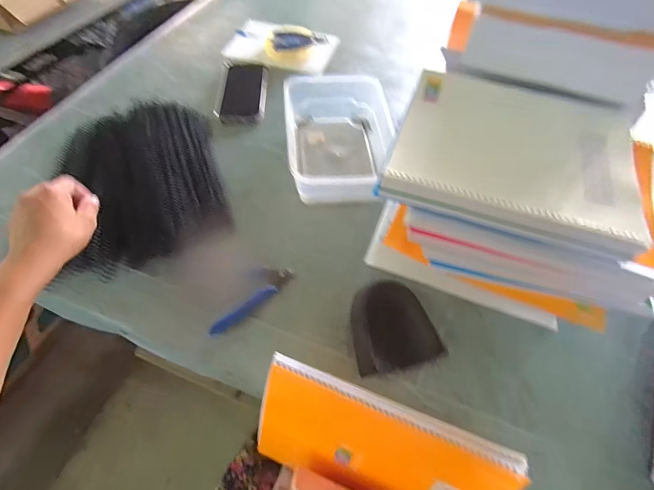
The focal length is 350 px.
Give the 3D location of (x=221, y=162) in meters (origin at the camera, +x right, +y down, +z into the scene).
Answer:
(-0.164, -0.128, 0.545)

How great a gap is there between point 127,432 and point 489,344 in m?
1.230

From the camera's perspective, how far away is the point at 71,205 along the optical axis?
368 millimetres

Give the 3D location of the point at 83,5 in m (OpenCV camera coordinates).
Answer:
(-0.777, -0.763, 1.117)

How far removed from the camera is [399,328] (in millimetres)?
401

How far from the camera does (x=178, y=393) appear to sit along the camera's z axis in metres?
1.230

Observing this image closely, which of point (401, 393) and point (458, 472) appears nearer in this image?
point (401, 393)

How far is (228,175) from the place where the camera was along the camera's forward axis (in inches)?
20.95

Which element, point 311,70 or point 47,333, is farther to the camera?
point 47,333

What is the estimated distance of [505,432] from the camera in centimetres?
36.6

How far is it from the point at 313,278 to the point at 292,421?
0.608 feet

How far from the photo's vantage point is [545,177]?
37.4 centimetres

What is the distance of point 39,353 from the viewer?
1.153 meters

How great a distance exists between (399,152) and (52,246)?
14.33 inches

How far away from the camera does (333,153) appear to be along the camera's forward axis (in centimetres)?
57.5

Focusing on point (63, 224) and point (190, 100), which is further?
point (190, 100)

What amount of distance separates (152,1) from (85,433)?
153.3 cm

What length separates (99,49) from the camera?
1.250 metres

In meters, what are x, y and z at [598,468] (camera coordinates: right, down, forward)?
(0.269, 0.222, 0.348)

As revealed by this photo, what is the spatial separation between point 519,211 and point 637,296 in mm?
145

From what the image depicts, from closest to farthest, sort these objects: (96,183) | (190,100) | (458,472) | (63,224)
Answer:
(63,224)
(458,472)
(96,183)
(190,100)

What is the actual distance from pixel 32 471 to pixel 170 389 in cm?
39.7

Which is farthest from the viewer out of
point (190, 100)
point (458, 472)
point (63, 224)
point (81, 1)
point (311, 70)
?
point (81, 1)
